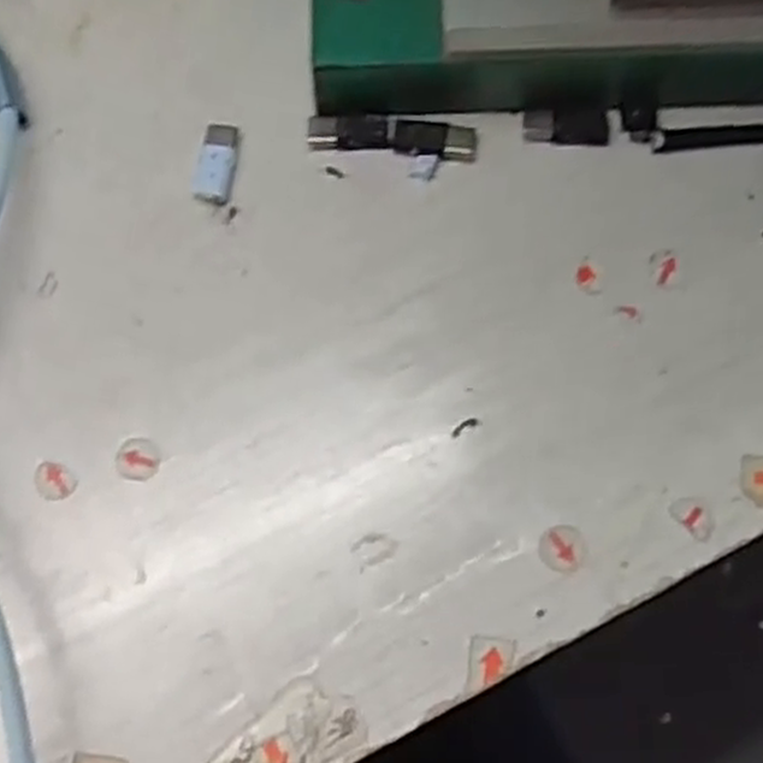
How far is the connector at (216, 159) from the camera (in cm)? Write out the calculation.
Edges: (224, 124), (209, 203)
Real span ≈ 2.0 cm
Span in pixels = √((224 - 209)² + (203 - 124)²) = 80 px
Focal length ≈ 940 px
Distance from the camera = focal length × real span / span in pixels = 940 × 2.0 / 80 = 23.5 cm
